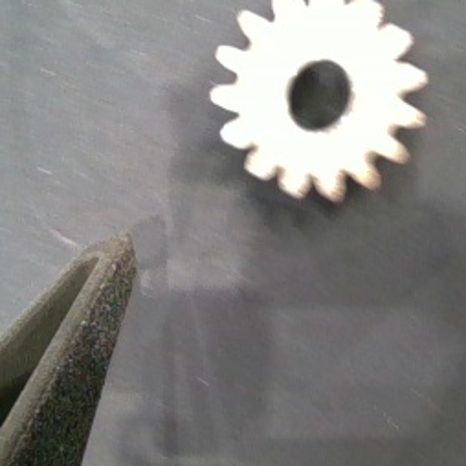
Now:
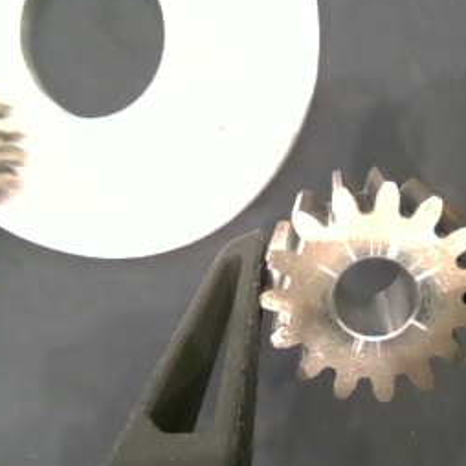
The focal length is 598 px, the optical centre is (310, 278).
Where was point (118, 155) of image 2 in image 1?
out of view
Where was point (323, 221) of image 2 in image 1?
moved
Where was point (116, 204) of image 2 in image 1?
out of view
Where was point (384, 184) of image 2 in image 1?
moved
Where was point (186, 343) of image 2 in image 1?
on the gripper
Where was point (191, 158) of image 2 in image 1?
out of view
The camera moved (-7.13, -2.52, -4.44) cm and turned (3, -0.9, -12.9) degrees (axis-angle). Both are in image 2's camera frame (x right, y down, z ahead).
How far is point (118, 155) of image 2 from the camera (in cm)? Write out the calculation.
Match in image 1: out of view, so can't triangulate
Estimated depth ≈ 19.0 cm
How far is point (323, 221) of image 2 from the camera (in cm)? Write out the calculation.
Match in image 1: it moved, so can't triangulate
Estimated depth ≈ 10.8 cm
